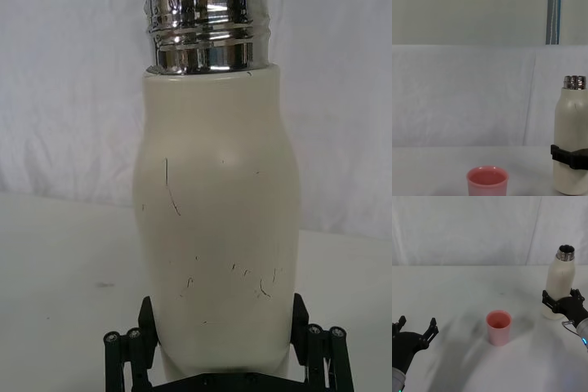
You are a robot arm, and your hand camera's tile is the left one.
Q: depth from camera for the spot at pixel 144,282
Answer in a sentence.
A: Judging by eye, the spot at pixel 144,282 is 0.328 m from the camera.
Q: Can you tell how far the spot at pixel 306,47 is from the camera? Answer in a sentence.
A: Looking through the camera, the spot at pixel 306,47 is about 0.374 m away.
Q: please estimate depth for the thermos located at 217,213
Answer in a sentence.
A: From the lens, the thermos located at 217,213 is about 0.106 m away.
